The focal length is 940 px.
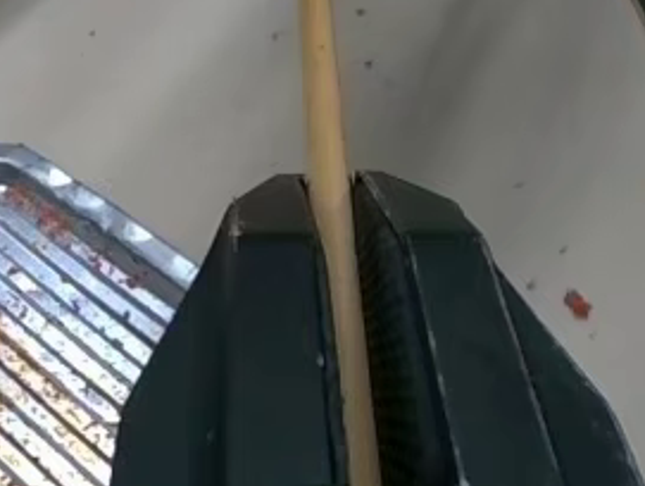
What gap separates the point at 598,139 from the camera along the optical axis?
0.333m

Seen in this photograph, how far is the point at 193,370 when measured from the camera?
0.226 ft

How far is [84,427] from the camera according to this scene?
24.2cm

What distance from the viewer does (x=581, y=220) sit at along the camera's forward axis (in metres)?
0.309

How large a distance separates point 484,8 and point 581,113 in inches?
2.53

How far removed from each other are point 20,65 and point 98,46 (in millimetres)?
30

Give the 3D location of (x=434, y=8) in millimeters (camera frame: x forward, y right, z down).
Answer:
(372, 44, -94)

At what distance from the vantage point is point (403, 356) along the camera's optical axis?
0.071 meters

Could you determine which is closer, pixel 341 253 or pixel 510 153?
pixel 341 253

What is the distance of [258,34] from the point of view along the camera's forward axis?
354mm

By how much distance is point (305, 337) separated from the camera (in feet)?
0.226

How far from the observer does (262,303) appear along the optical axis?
71 mm

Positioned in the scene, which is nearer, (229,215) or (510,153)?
(229,215)

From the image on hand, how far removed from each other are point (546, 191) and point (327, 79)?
21.8cm

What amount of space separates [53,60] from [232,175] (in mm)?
87

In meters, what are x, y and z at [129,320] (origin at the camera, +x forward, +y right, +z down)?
(0.262, -0.054, 0.021)

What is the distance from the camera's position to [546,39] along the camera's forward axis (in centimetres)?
36.6

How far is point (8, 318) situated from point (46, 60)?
11.7cm

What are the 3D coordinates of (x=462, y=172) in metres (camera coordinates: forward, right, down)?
(0.317, 0.046, -0.024)
